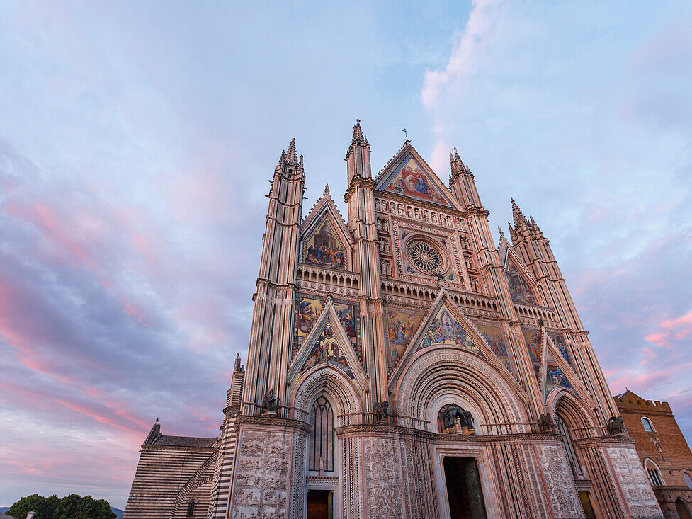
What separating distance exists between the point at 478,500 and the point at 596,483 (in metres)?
7.44

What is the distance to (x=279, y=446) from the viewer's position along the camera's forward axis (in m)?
13.6

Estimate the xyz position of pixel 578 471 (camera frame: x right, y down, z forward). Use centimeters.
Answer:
(1296, 1182, 2002)

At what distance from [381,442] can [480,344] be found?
28.9ft

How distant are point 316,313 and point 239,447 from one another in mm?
6883

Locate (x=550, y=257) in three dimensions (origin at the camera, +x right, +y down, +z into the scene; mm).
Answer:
(16045, -170, 28100)

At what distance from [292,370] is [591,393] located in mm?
19122

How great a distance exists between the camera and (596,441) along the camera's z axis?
796 inches

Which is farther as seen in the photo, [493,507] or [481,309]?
[481,309]

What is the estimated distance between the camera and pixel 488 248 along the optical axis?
2561 cm

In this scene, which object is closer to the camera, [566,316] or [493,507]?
[493,507]

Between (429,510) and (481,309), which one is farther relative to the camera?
(481,309)

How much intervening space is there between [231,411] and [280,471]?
11.8ft

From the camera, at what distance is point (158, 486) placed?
31.4 metres

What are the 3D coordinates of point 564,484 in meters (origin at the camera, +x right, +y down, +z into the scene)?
(10.61, 10.96, 17.45)

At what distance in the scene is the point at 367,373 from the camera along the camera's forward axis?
55.6 feet

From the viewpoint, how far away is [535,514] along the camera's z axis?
16.4m

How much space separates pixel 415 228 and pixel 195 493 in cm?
2295

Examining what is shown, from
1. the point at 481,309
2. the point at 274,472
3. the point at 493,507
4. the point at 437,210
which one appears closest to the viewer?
the point at 274,472

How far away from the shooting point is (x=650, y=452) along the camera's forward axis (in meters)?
28.3

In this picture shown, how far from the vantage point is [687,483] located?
93.1 feet

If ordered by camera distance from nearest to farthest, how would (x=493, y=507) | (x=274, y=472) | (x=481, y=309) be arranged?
(x=274, y=472), (x=493, y=507), (x=481, y=309)

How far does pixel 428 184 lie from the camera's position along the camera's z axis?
2867 centimetres
